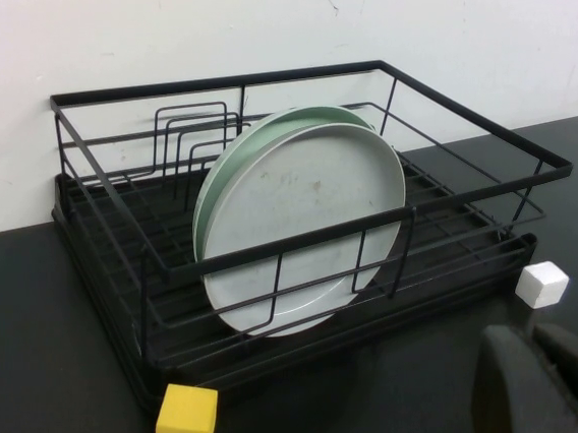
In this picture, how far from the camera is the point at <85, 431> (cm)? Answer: 44.3 cm
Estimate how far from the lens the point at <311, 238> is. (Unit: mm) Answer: 449 mm
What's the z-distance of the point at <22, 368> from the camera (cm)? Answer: 48.5 cm
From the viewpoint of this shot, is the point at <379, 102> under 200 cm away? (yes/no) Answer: yes
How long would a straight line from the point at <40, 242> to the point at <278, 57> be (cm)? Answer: 32.9 cm
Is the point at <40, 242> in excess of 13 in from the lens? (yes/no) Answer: yes
